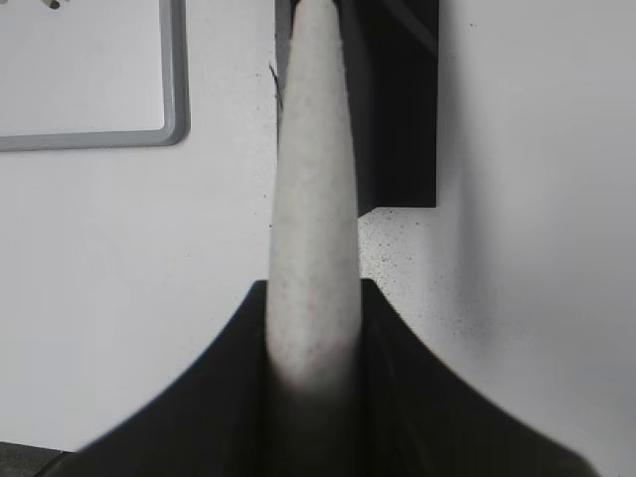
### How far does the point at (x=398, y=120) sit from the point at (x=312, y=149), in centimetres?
Approx. 16.2 centimeters.

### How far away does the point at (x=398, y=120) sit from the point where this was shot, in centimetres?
Approx. 25.0 centimeters.

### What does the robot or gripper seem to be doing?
It seems to be holding or moving a long grey object above a white surface, though the exact goal isn't clear.

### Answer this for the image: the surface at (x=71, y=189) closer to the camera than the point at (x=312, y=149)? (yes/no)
No.

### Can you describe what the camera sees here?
A long, pale grey rounded object runs up the middle of the view, with dark, blurry parts on both sides of its lower end. Behind it is a black object with straight edges on a white surface. Part of a grey border with a rounded corner shows at the upper left.

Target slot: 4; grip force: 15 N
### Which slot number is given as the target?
Slot 4

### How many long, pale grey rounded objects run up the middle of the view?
One

